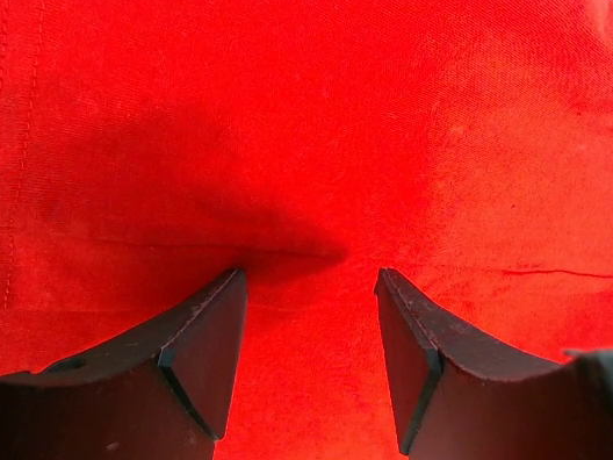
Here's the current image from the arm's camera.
Find the depth of point x=405, y=412.
A) 19.8 centimetres B) 11.8 centimetres C) 4.2 centimetres D) 7.1 centimetres
B
How far away does point x=24, y=19 sit from the point where this was shot?
A) 2.0 centimetres B) 9.5 centimetres C) 0.9 centimetres D) 4.4 centimetres
B
how far away is point x=368, y=409 from the camera in this shot
A) 21.0 centimetres B) 38.7 centimetres
A
Tell me whether point x=338, y=379 is closer to the camera than point x=33, y=182.
A) Yes B) No
B
